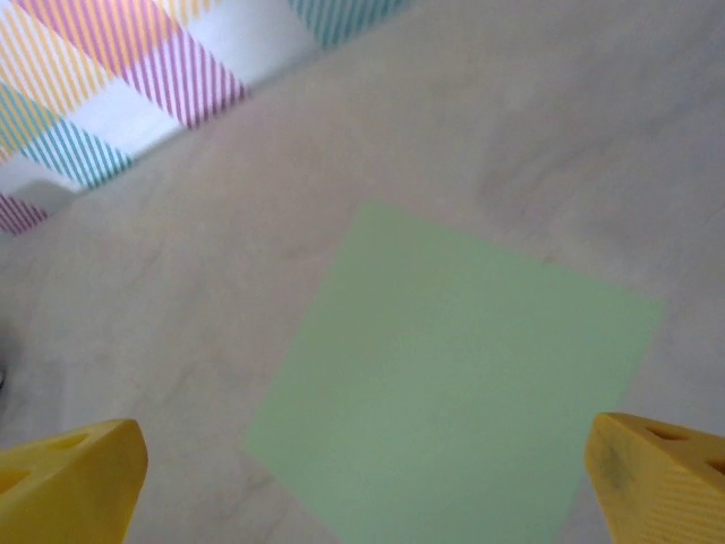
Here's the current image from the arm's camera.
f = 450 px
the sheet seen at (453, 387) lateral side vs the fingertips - right
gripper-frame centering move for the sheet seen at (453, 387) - 0.05 meters to the right, 0.10 meters down
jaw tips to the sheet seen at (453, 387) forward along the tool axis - 0.13 meters
